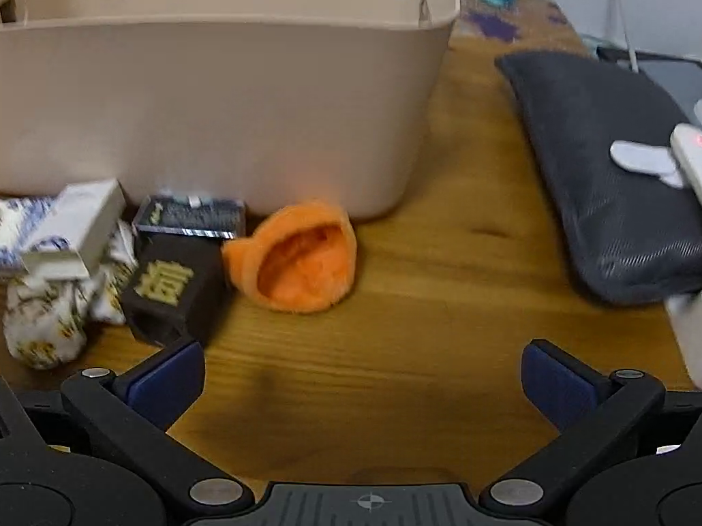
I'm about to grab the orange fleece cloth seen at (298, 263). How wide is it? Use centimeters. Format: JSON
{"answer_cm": 5.8}

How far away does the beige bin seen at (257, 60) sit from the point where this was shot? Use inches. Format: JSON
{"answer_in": 7.2}

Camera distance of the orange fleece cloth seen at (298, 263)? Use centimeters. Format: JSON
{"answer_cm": 23.3}

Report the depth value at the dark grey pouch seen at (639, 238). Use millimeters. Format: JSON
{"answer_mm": 231}

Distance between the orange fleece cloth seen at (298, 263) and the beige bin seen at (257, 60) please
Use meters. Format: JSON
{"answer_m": 0.095}

